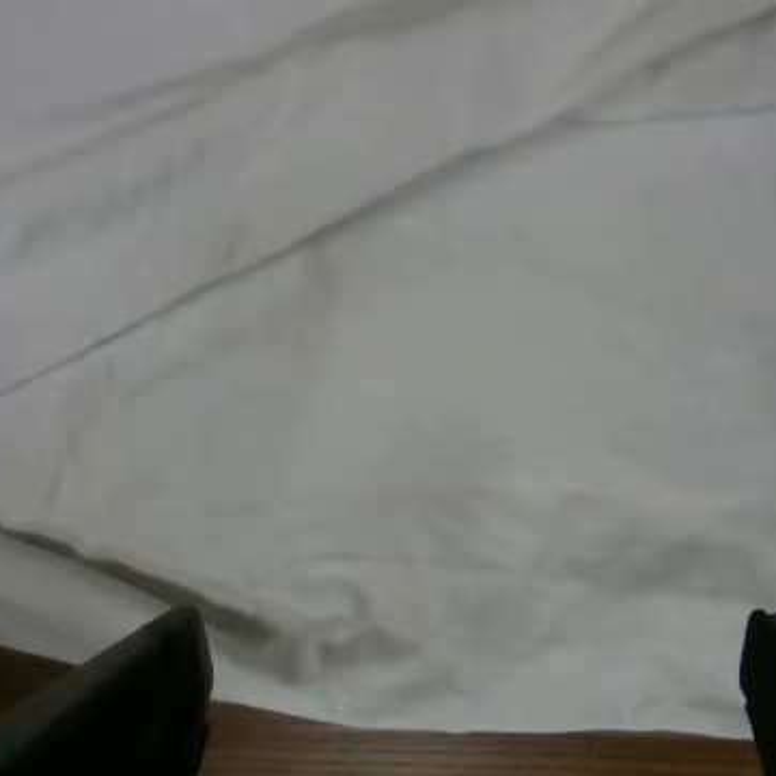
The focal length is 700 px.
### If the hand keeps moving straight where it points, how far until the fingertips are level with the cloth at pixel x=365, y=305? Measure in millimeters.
136

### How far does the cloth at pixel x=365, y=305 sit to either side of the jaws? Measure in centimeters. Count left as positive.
+4.0

